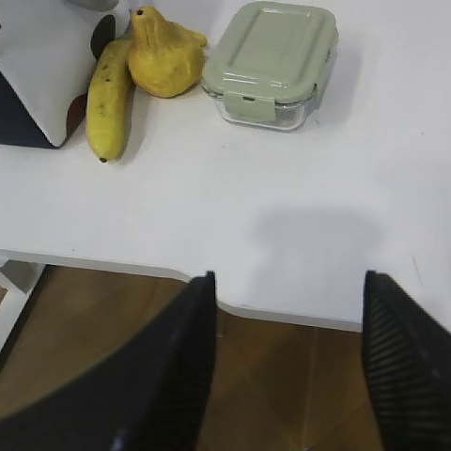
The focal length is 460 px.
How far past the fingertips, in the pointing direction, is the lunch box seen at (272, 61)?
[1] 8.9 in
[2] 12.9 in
2
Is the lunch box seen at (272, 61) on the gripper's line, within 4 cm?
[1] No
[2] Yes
2
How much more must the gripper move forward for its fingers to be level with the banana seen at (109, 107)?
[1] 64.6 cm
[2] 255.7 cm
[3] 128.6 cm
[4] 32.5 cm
4
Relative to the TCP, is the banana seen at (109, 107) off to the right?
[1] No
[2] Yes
1
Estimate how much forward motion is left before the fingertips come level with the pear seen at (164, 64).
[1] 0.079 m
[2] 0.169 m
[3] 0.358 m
3
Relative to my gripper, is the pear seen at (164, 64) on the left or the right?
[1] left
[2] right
1
